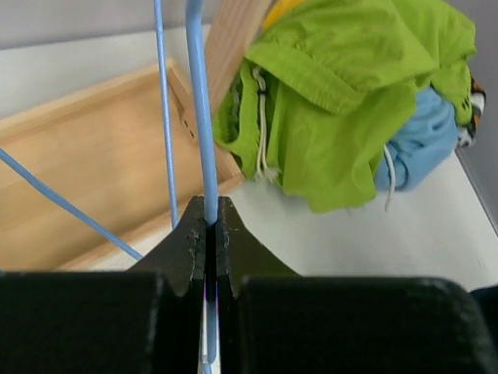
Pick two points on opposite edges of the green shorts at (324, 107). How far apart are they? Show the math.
Real span ≈ 38.5 cm
Endpoints: (242, 171), (453, 7)
Apparent span = √((453 - 242)² + (171 - 7)²) = 267 px
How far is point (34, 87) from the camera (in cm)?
61.1
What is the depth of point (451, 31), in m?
0.522
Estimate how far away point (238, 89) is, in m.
0.568
